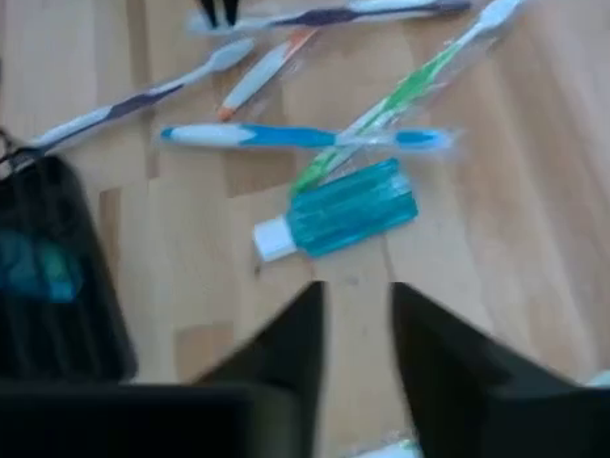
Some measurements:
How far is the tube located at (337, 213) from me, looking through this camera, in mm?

234 millimeters

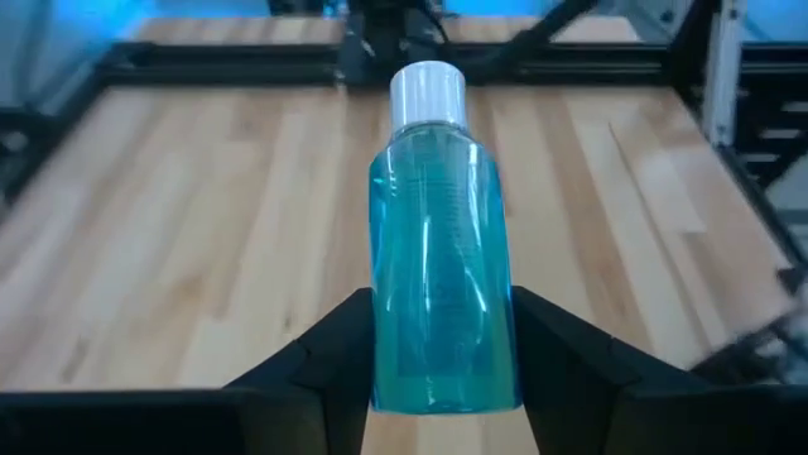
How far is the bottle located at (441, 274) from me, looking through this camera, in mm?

92 millimeters

